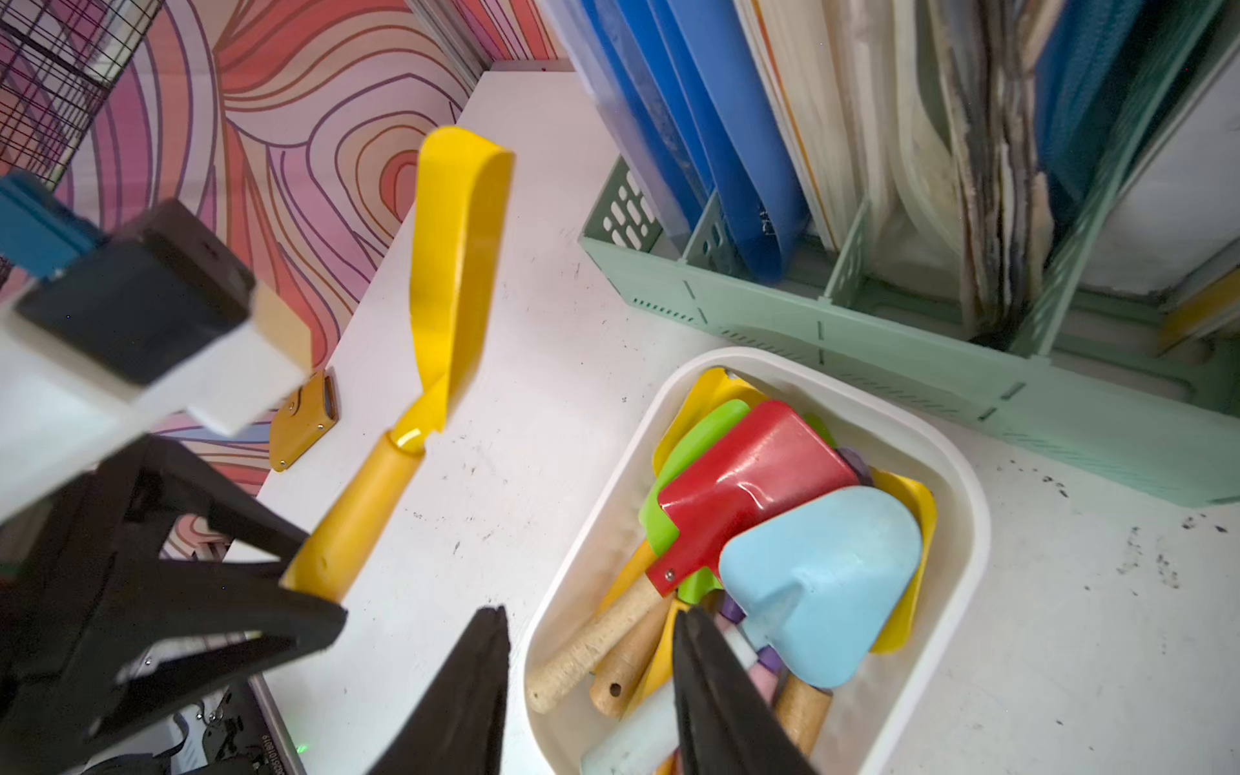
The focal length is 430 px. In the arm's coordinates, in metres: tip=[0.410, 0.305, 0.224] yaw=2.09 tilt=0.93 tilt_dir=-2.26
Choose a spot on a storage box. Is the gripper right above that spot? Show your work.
Storage box: at (893, 437)
Going straight down, the gripper lands at: (732, 602)
Error right in the picture ~ 0.088 m
Error up in the picture ~ 0.074 m
Picture right, in the arm's axes = (cos(yaw), sin(yaw)) = (cos(2.09), sin(2.09)) = (-0.496, 0.868)
Picture up, in the arm's axes = (-sin(yaw), cos(yaw)) = (-0.868, -0.496)
Move = error right * picture right + error up * picture up = 0.088 * (-0.496, 0.868) + 0.074 * (-0.868, -0.496) = (-0.108, 0.040) m
Goal = tip + move = (0.410, 0.305) + (-0.108, 0.040) = (0.302, 0.345) m
Length of the move = sqrt((-0.108)**2 + 0.040**2) = 0.115 m
Lined up (within 0.02 m)? 0.115 >= 0.02, so no
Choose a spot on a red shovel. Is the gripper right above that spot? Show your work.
Red shovel: at (768, 466)
Going straight down, the gripper lands at: (732, 602)
Error right in the picture ~ 0.028 m
Error up in the picture ~ 0.063 m
Picture right, in the arm's axes = (cos(yaw), sin(yaw)) = (cos(2.09), sin(2.09)) = (-0.496, 0.868)
Picture up, in the arm's axes = (-sin(yaw), cos(yaw)) = (-0.868, -0.496)
Move = error right * picture right + error up * picture up = 0.028 * (-0.496, 0.868) + 0.063 * (-0.868, -0.496) = (-0.069, -0.007) m
Goal = tip + move = (0.410, 0.305) + (-0.069, -0.007) = (0.341, 0.298) m
Length of the move = sqrt((-0.069)**2 + (-0.007)**2) = 0.069 m
Lined up (within 0.02 m)? 0.069 >= 0.02, so no
